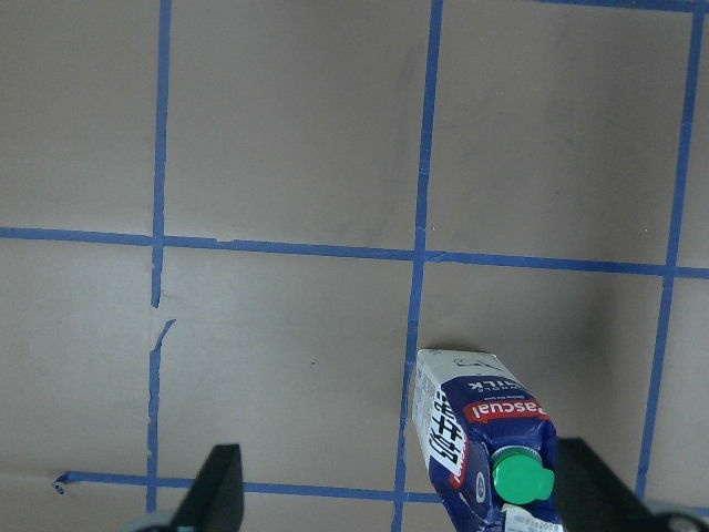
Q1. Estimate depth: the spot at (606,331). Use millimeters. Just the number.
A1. 491

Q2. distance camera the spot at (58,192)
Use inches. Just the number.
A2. 18.6

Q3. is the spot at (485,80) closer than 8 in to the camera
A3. No

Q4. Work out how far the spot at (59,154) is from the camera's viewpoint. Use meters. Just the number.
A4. 0.470

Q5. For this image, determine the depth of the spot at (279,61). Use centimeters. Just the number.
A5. 46.2

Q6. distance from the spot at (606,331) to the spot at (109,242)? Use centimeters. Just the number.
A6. 47.9

